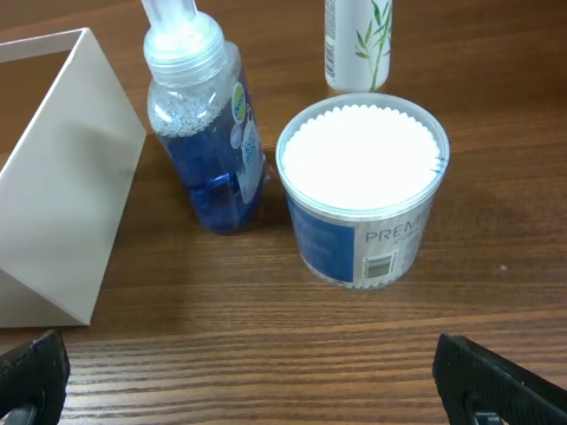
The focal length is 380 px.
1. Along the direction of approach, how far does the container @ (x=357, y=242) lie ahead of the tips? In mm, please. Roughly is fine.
88
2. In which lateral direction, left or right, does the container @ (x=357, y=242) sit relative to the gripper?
right
